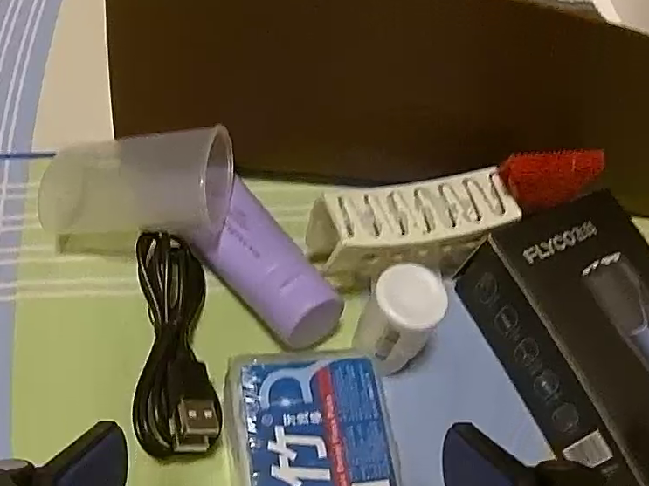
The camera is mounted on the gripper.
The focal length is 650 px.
Question: Viewed upside down, would the blue pack look lower in the photo than the purple tube?
[A] no
[B] yes
Answer: [A]

Question: Which of the purple tube or the blue pack has the larger y coordinate if y increases downward in the image?
[A] the blue pack
[B] the purple tube
Answer: [A]

